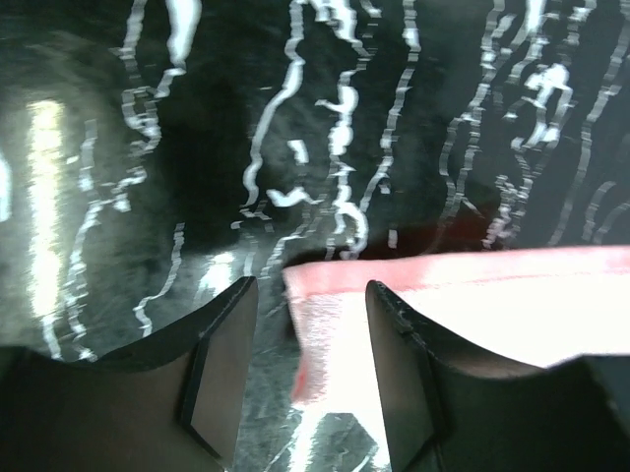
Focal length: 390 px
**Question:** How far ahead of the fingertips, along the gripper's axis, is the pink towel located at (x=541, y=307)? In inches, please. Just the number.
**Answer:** 0.8

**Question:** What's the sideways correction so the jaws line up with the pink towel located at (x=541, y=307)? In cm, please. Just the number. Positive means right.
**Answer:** +11.9

